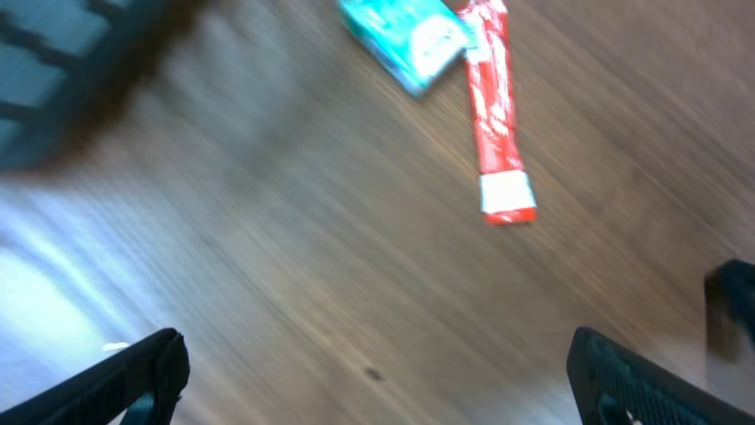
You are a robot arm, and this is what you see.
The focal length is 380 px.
The red stick packet at pixel (507,196): still ahead of the fingertips after they advance 13 centimeters in the direction they face? Answer in JSON.

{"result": true}

how much sideways and how much vertical for the gripper to target the teal packet at pixel (409,31)
Use cm. Answer in JSON. Positive means right and up.

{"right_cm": 2.0, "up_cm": 7.0}

How far should I advance the hand so its fingertips are level with the teal packet at pixel (409,31), in cm? Answer in JSON.

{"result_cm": 19.9}

Check: the red stick packet at pixel (507,196) lies to the left of the end effector? Answer in JSON.

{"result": false}

